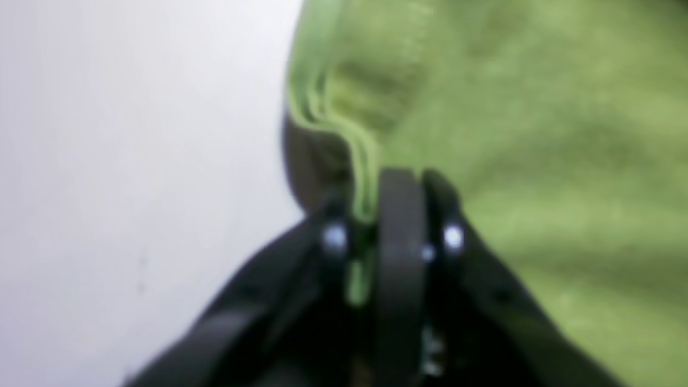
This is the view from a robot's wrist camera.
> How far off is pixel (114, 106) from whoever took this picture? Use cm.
14.8
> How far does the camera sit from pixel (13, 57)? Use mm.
149
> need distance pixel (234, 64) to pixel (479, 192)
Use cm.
7.0
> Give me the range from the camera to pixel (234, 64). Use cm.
15.0
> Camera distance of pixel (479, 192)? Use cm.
14.2
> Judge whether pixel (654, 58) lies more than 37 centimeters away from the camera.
No.
